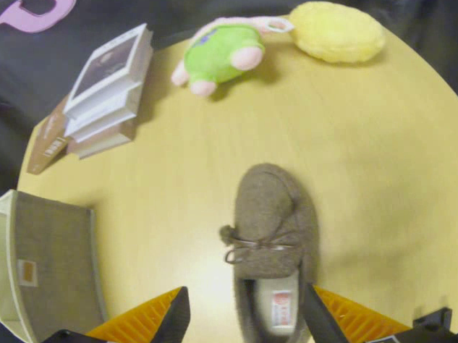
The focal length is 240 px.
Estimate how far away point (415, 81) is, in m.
0.287
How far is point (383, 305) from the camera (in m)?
0.231
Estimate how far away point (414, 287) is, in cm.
22.5
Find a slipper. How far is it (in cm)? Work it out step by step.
Pixel: (272, 238)
Edges: (227, 262), (316, 262)
Apparent size = 316 − 227 = 89 px
Real size ≈ 8.6 cm
Distance = focal length × real size / apparent size = 240 × 8.6 / 89 = 23.2 cm
